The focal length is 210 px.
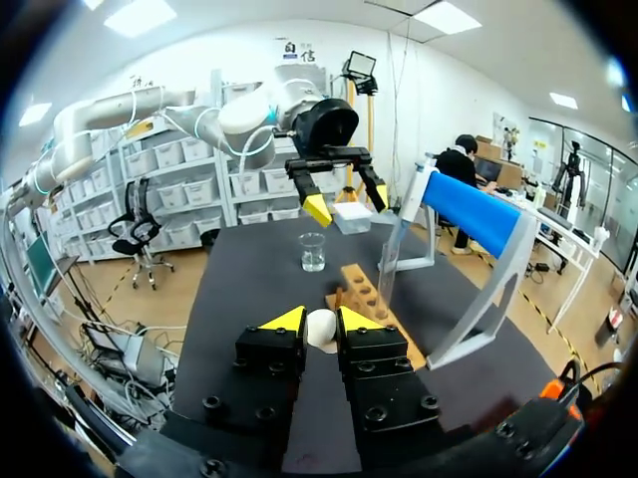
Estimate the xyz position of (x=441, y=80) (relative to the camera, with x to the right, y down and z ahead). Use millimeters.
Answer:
(1769, -2291, 2153)

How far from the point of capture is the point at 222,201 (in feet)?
6.006

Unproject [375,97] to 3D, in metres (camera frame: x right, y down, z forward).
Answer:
(0.642, -1.674, 2.147)

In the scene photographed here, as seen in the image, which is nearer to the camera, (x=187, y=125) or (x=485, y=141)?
(x=187, y=125)

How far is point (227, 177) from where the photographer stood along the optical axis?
1.750 meters

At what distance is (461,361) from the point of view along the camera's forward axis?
0.855 ft

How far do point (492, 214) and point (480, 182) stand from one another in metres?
1.920

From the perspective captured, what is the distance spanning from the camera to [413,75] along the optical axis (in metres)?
2.079

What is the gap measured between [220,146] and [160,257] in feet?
7.254

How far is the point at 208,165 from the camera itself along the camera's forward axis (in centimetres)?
190.0

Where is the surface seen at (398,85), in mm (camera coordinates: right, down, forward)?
(977, -1924, 2116)

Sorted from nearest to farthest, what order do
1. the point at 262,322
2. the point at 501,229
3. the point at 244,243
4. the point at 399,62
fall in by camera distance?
the point at 501,229
the point at 262,322
the point at 244,243
the point at 399,62

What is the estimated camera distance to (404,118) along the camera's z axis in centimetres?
234.1

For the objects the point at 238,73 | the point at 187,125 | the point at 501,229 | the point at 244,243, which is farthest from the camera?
the point at 238,73

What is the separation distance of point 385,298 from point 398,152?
269.2cm

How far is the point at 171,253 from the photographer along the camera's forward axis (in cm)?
196.4

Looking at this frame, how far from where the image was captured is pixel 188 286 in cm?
151.0

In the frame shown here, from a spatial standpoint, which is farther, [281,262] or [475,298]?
[281,262]

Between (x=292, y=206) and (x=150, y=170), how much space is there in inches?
62.60

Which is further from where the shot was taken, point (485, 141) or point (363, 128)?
point (485, 141)

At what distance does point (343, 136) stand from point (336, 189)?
181.1 centimetres

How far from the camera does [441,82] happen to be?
216.9 cm

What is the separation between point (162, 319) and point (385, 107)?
3189 millimetres
